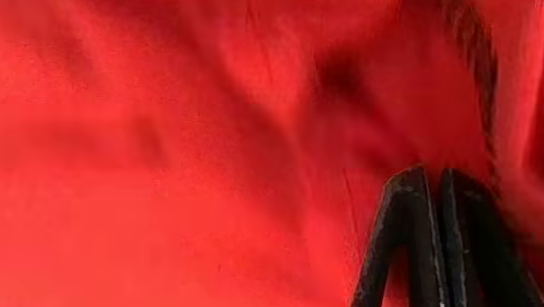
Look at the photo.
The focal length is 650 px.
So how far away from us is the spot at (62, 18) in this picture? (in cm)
13.7 cm

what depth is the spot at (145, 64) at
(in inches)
5.4 in

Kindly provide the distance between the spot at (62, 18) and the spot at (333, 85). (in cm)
5.4 cm

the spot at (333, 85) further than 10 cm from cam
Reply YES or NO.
YES

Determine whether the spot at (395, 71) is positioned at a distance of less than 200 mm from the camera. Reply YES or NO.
YES

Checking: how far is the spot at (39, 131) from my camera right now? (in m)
0.147 m

